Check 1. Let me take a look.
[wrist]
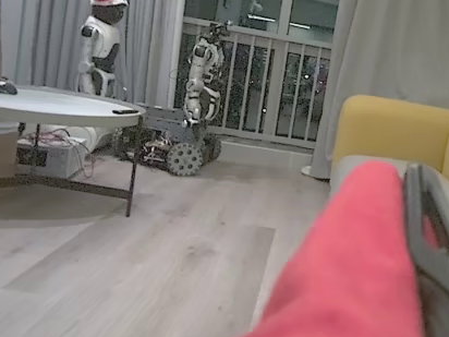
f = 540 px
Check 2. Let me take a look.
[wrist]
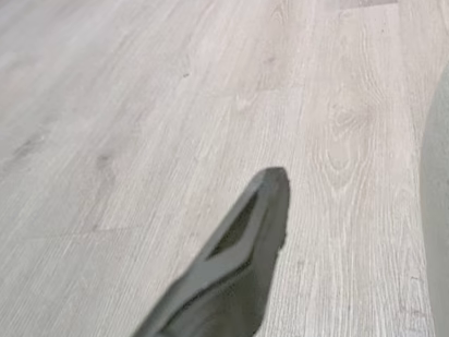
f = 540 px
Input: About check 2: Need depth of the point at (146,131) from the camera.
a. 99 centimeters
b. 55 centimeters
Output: a
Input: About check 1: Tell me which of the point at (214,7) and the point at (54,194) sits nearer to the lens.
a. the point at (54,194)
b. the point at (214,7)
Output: a
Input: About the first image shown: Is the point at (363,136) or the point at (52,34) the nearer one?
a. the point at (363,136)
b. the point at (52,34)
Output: a
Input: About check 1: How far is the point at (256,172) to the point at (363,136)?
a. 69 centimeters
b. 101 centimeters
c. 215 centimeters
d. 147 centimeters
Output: b
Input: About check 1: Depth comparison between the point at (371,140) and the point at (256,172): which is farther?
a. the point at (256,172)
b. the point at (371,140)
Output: a
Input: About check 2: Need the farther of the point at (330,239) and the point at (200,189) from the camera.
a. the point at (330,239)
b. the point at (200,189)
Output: b
